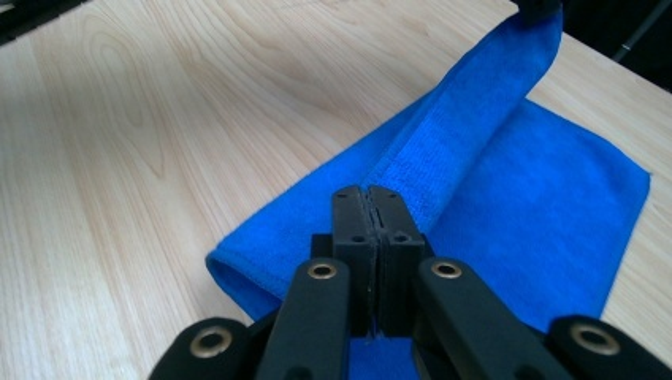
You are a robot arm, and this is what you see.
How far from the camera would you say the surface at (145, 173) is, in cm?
Roughly 21 cm
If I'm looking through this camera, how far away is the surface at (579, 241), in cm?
Roughly 22 cm
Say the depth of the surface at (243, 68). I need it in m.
Roughly 0.28 m
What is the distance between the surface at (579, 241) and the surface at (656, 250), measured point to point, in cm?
Roughly 6 cm
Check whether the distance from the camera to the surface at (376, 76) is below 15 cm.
No
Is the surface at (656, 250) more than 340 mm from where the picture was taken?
No
